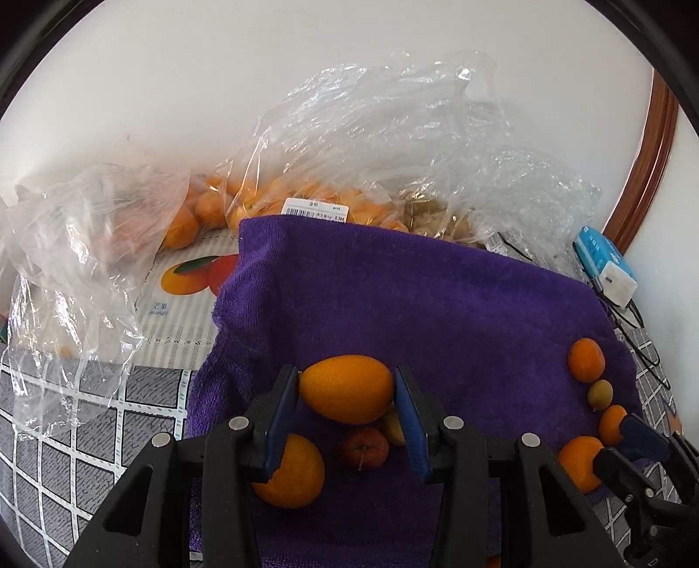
What's the distance to the point at (x=490, y=109) from the camera position? Round it. Use a full sentence. Answer: The point at (x=490, y=109) appears at a camera distance of 22 centimetres.
Which one is closer to the lens, the point at (x=392, y=211) or the point at (x=517, y=344), in this image? Use a full sentence. Answer: The nearer to the camera, of the point at (x=392, y=211) and the point at (x=517, y=344), is the point at (x=517, y=344).
Which is the far one, the point at (x=482, y=222) or the point at (x=334, y=327)? Use a full sentence. Answer: Looking at the point at (x=482, y=222) and the point at (x=334, y=327), the one further back is the point at (x=482, y=222).
